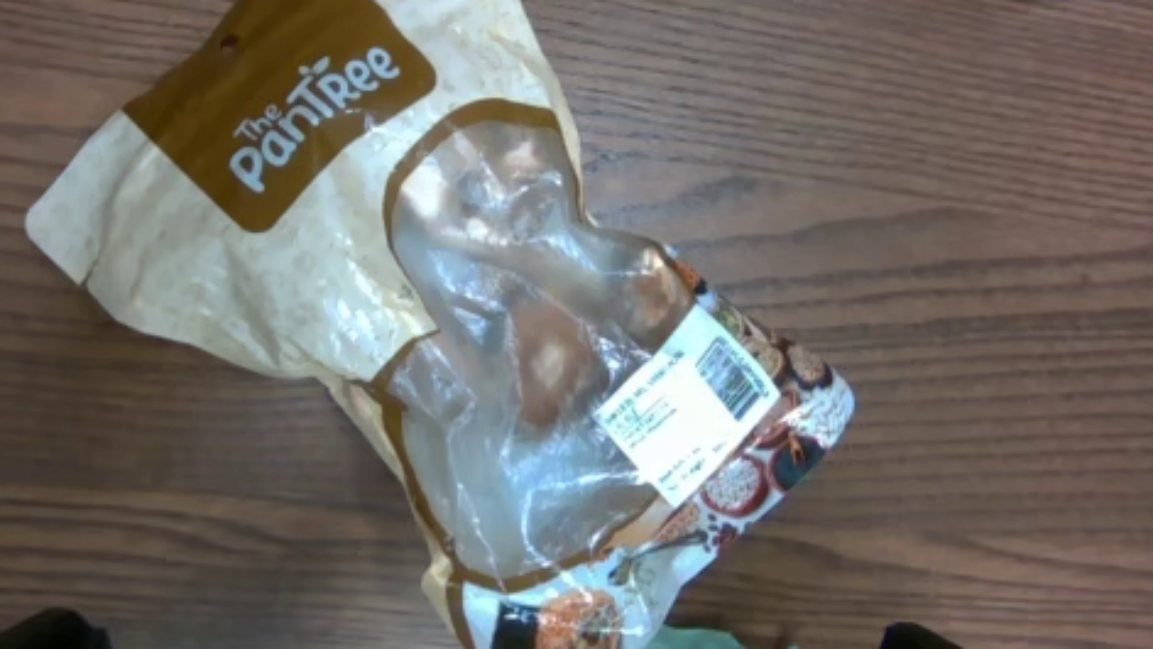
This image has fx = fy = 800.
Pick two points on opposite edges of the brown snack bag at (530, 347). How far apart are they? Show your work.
Physical size ≈ 20.8 cm
Opposite edges: (208, 40), (729, 537)
Apparent size = sqrt((729 - 208)^2 + (537 - 40)^2) = 720 px
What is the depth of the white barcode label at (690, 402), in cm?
24.1
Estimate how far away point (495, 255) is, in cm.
23.1
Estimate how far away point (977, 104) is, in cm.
28.3
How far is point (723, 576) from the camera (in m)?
0.279
